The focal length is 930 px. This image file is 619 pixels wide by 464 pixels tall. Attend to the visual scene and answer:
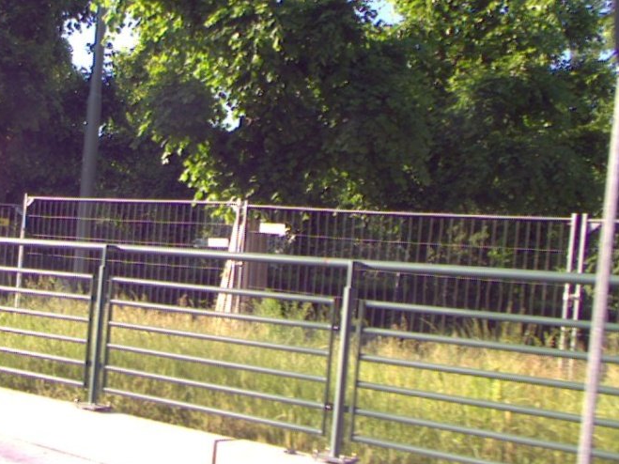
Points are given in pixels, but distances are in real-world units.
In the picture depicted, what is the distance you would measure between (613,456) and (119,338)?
4.06 m

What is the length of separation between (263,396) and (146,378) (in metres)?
0.99

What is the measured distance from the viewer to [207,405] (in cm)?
706

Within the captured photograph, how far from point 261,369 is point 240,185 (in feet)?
29.1

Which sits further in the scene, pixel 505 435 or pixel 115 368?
pixel 115 368

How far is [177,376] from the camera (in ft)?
24.9

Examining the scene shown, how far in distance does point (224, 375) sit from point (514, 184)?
13.1 meters

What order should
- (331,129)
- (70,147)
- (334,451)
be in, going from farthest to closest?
(70,147) → (331,129) → (334,451)

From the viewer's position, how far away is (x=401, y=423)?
576cm

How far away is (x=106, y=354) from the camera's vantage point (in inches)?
304

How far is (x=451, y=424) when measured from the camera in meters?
6.41

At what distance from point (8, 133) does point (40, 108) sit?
119cm

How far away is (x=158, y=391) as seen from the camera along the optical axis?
24.7ft

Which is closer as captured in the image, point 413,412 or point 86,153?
point 413,412

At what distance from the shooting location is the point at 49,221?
3718 centimetres

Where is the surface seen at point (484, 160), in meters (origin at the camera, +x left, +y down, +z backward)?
(-3.24, -1.32, -19.48)

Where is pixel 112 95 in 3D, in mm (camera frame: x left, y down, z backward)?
(4139, -2796, -19387)

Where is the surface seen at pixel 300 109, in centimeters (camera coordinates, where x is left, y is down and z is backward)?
(23, -211, -1721)

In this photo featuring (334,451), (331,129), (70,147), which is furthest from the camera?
(70,147)

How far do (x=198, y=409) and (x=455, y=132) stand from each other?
1511 cm

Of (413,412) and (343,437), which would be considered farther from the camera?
(413,412)

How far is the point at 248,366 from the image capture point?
738cm

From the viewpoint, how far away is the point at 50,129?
18.8 meters
